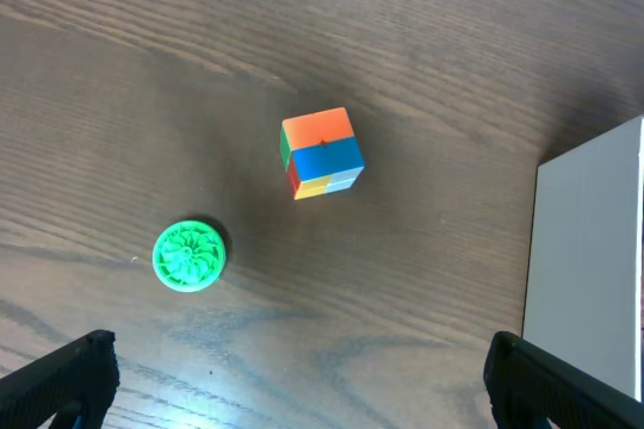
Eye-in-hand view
Question: Which way should I push the green round toy to get it farther from the multicoloured cube at (323,162): left or right, from the camera's view?
Answer: Left.

Question: To grab the green round toy, should the gripper move toward the right or left side of the image?
Answer: Left.

